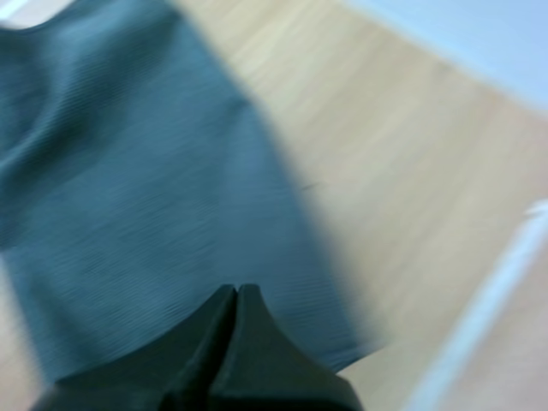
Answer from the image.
Operator: Could you estimate how far pixel (403, 14) is from the camera, in mm?
Robot: 256 millimetres
Operator: Pixel (477, 316) is how far from the camera, in mm?
Robot: 195 millimetres
Operator: distance pixel (477, 316) and pixel (402, 323)
Use mm.
Robot: 45 millimetres
Operator: Which is closer to where the photo was taken from, pixel (145, 153) or pixel (402, 323)?
Robot: Pixel (402, 323)
Operator: Quick check: how far is pixel (110, 271) from pixel (336, 199), in mm?
Robot: 148 millimetres
Operator: What is the Euclidean distance between pixel (527, 164) and pixel (145, 153), in mm?
Robot: 259 millimetres
Operator: i need the depth for pixel (110, 271)
Use mm.
Robot: 202 millimetres
